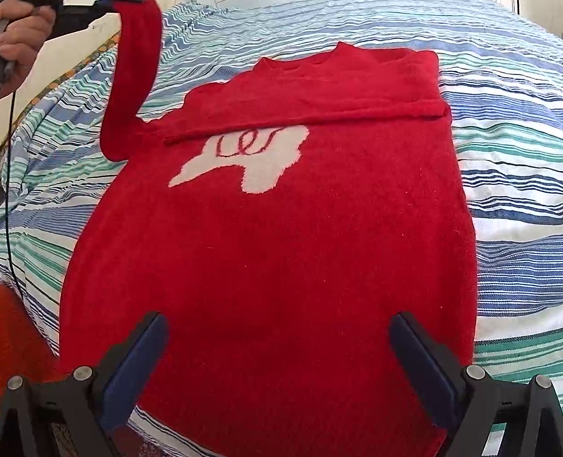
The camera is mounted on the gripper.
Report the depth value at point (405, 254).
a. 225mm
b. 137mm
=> b
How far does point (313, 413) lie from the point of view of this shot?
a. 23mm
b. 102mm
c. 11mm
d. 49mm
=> b
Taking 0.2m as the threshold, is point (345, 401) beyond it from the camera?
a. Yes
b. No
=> b
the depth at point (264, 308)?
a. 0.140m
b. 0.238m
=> a
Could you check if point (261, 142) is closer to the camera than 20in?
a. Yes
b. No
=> a
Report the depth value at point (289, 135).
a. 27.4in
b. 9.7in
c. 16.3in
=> b
